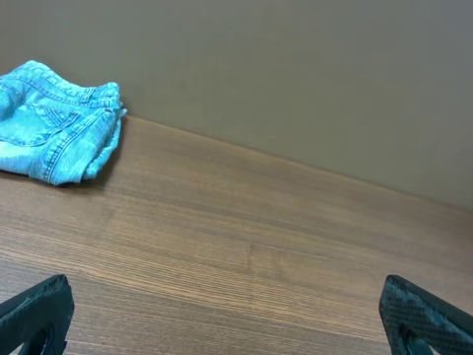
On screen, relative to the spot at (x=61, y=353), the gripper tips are higher.
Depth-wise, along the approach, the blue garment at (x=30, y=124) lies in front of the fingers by 33.6 cm.
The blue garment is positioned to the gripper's left.
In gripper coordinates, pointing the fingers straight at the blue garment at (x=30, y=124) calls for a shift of 26.3 cm to the left and 4.9 cm down.
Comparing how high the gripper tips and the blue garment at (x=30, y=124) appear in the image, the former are lower.
